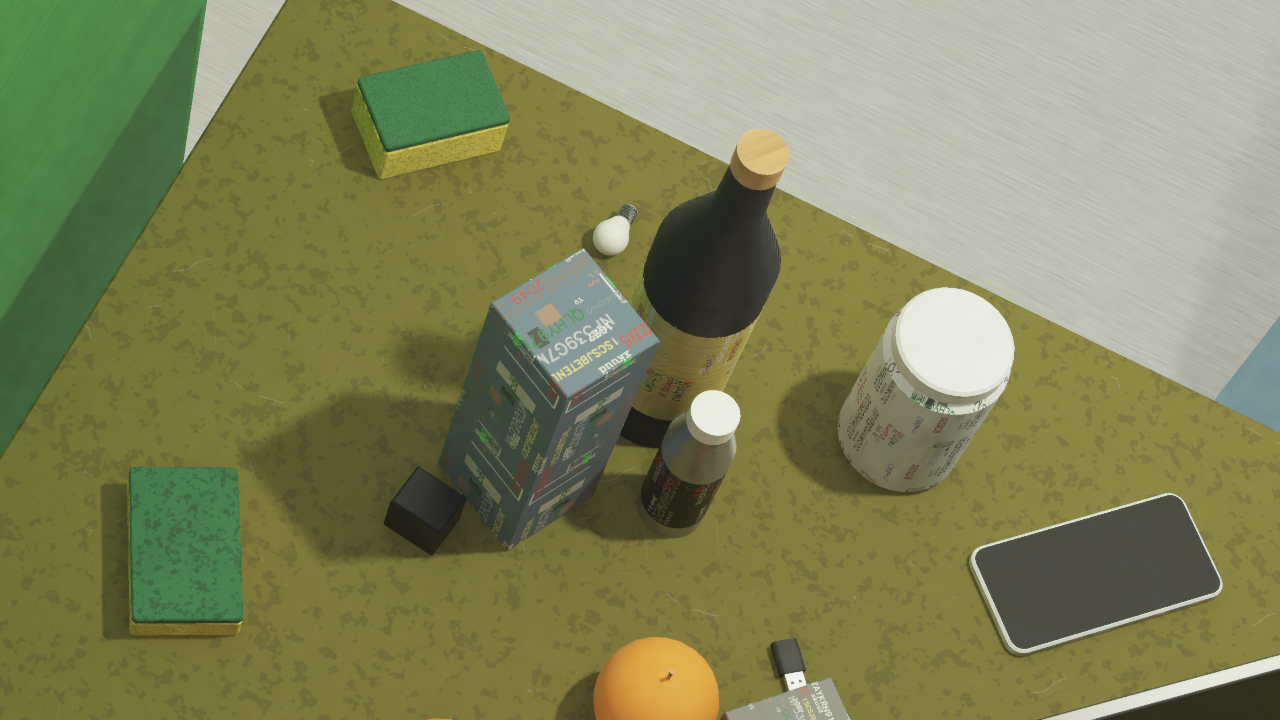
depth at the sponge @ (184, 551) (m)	1.94
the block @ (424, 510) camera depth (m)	1.97
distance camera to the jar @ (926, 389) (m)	1.97
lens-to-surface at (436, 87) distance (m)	2.11
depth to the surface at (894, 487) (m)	2.07
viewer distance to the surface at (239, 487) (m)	1.99
